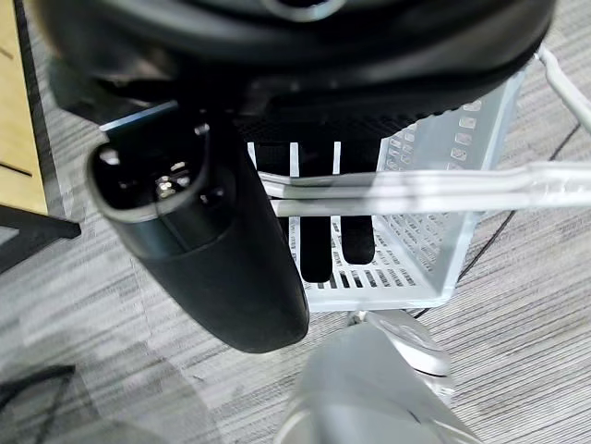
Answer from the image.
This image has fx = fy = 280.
[request] Let me know the depth of pixel [466, 339].
A. 46.9 inches
B. 21.8 inches
[reply] B
[request] Where along the depth axis is pixel [108, 341], counting from the camera?
A. 15.9 inches
B. 28.3 inches
[reply] B
[request] Can you tell me which is farther away, pixel [80, 385] or pixel [472, 416]?
A. pixel [472, 416]
B. pixel [80, 385]
[reply] B
[request] What distance separates pixel [486, 55] from the camera?
A. 1.9 inches
B. 1.0 inches
[reply] A
[request] How far back from the lens is pixel [493, 400]?
A. 9.7 inches
B. 4.5 inches
C. 2.1 inches
D. 20.7 inches
[reply] D
[request] Where along the depth axis is pixel [66, 358], counting from the camera?
A. 29.1 inches
B. 56.3 inches
[reply] A
